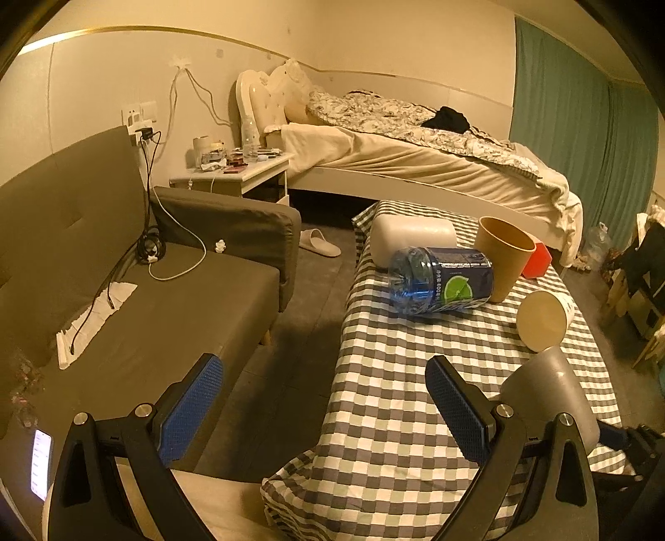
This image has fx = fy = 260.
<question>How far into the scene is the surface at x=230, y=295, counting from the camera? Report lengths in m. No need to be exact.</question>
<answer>About 0.58 metres</answer>
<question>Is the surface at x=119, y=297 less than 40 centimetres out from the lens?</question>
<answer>No</answer>
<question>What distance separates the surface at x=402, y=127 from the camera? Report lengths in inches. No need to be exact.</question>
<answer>About 47 inches</answer>
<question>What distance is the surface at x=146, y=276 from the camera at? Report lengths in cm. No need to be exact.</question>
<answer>About 61 centimetres</answer>
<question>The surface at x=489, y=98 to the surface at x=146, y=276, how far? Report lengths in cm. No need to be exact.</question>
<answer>About 309 centimetres</answer>
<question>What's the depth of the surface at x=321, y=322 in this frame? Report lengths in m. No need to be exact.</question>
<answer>About 0.93 metres</answer>
